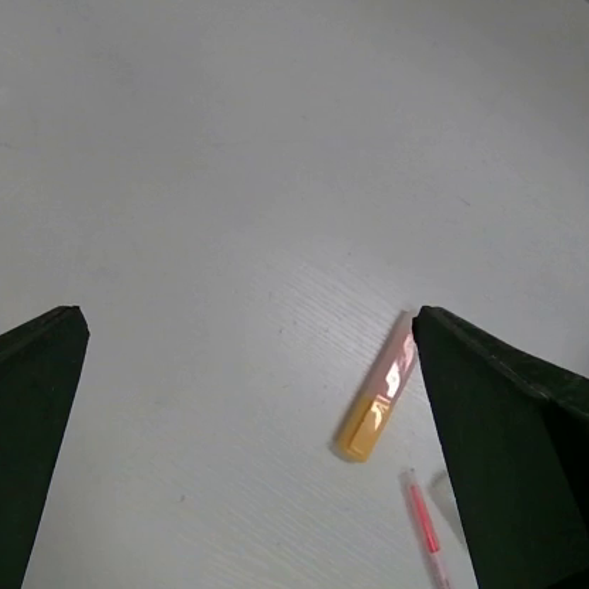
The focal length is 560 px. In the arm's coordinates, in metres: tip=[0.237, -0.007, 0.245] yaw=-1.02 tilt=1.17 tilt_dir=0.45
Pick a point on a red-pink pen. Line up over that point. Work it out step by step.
Red-pink pen: at (432, 545)
Going straight down, the gripper lands at: (182, 373)
Error right in the image ≈ 0.174 m
Error up in the image ≈ -0.115 m
Image right, in the arm's axes = (cos(yaw), sin(yaw)) = (cos(-1.02), sin(-1.02)) = (0.523, -0.852)
Image up, in the arm's axes = (-sin(yaw), cos(yaw)) = (0.852, 0.523)
Move = error right × image right + error up × image up = 0.174 × (0.523, -0.852) + (-0.115) × (0.852, 0.523) = (-0.007, -0.208) m
Goal = tip + move = (0.237, -0.007) + (-0.007, -0.208) = (0.230, -0.215) m
Distance to move = √((-0.007)² + (-0.208)²) = 0.208 m
Lined up already (within 0.02 m)? 0.208 ≥ 0.02, so no
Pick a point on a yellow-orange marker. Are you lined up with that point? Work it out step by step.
Yellow-orange marker: at (373, 405)
Going straight down, the gripper lands at: (182, 373)
Error right in the image ≈ 0.132 m
Error up in the image ≈ -0.021 m
Image right, in the arm's axes = (cos(yaw), sin(yaw)) = (cos(-1.02), sin(-1.02)) = (0.523, -0.852)
Image up, in the arm's axes = (-sin(yaw), cos(yaw)) = (0.852, 0.523)
Move = error right × image right + error up × image up = 0.132 × (0.523, -0.852) + (-0.021) × (0.852, 0.523) = (0.051, -0.123) m
Goal = tip + move = (0.237, -0.007) + (0.051, -0.123) = (0.288, -0.130) m
Distance to move = √(0.051² + (-0.123)²) = 0.133 m
Lined up (within 0.02 m)? 0.133 ≥ 0.02, so no
